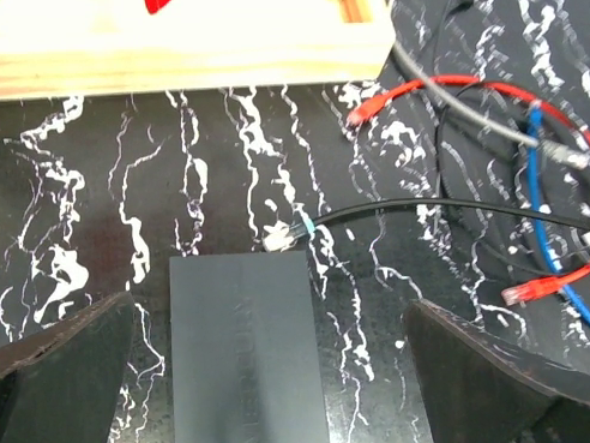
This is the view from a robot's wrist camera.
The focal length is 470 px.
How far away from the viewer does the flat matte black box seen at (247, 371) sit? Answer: 30.5 cm.
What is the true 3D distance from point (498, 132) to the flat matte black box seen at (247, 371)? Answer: 31.3 cm.
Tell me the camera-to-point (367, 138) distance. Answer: 42.8 cm.
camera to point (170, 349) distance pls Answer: 32.6 cm.
